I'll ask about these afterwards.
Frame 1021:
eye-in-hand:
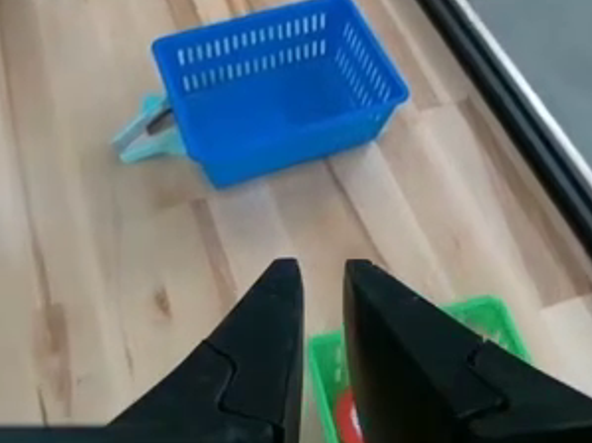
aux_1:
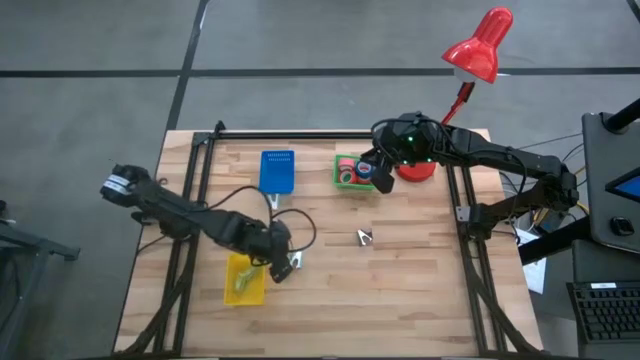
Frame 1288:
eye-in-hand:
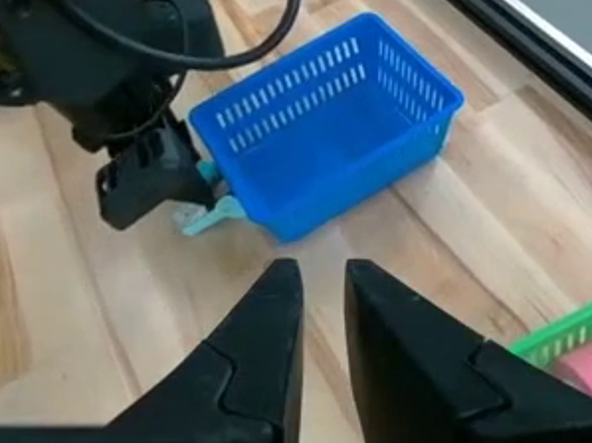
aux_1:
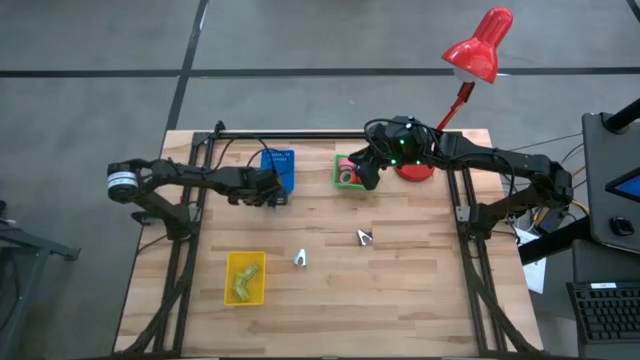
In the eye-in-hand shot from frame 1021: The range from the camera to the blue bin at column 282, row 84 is 51.0 centimetres.
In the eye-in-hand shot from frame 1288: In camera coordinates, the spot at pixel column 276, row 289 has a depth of 9.3 centimetres.
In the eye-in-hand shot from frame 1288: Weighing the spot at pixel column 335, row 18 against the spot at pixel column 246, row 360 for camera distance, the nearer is the spot at pixel column 246, row 360.
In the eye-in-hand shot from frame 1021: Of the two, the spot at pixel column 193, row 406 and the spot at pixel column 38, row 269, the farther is the spot at pixel column 38, row 269.
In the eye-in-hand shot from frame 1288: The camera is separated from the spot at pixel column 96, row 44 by 27.8 centimetres.
